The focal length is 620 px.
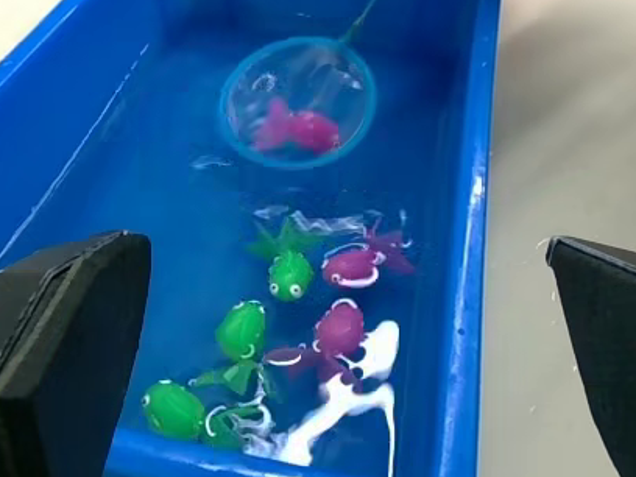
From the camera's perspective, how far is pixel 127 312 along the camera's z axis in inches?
3.52

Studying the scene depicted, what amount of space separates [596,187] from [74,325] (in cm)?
28.6

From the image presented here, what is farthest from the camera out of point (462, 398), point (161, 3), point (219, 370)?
point (161, 3)

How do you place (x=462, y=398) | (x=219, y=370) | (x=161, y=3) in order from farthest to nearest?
(x=161, y=3), (x=219, y=370), (x=462, y=398)

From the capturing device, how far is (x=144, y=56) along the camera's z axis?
325mm

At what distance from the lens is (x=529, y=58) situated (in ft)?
1.199

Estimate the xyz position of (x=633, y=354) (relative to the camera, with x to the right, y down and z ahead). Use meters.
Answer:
(0.040, 0.015, 0.076)

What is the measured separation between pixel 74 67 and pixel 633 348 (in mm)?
257

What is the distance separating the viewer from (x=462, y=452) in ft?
0.489

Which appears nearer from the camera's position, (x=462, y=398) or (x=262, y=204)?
(x=462, y=398)

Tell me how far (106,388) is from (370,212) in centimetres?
19.3

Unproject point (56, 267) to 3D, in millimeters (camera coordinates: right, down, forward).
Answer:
(-31, 3, 74)

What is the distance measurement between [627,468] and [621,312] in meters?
0.021

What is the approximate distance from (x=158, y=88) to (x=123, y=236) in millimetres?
249

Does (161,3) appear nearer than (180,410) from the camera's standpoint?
No

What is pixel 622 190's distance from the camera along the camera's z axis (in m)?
0.298

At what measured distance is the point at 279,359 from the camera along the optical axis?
0.726 ft

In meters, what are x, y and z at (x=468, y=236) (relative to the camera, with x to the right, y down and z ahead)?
(0.047, -0.001, 0.189)

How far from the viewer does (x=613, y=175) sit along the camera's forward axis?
0.306m

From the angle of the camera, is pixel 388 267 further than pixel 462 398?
Yes

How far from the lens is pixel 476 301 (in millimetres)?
177

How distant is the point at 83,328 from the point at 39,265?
1.1 centimetres

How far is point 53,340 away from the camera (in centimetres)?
6.4
